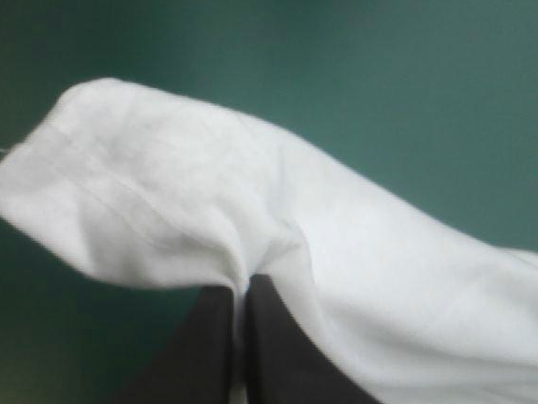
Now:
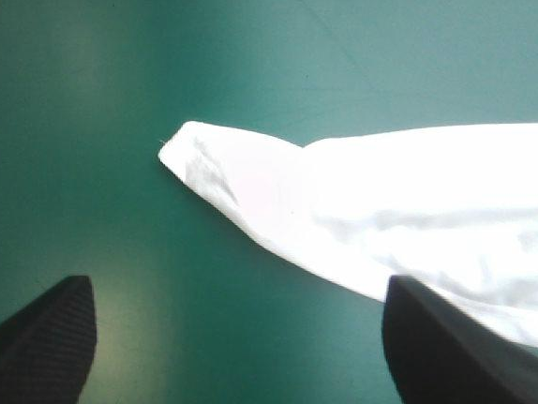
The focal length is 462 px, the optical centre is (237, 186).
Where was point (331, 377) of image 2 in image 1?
out of view
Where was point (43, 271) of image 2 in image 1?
out of view
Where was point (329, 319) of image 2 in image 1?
out of view
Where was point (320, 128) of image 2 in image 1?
hidden
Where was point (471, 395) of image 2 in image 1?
on the gripper
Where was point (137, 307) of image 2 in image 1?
out of view
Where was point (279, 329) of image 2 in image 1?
out of view
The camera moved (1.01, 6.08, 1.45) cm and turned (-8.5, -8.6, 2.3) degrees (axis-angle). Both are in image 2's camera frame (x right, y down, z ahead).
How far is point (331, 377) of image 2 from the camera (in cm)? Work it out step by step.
Same point in image 1: out of view, so can't triangulate
Depth by eye: about 30.6 cm
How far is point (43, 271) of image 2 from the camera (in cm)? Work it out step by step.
Same point in image 1: out of view, so can't triangulate
Depth by eye: about 34.3 cm
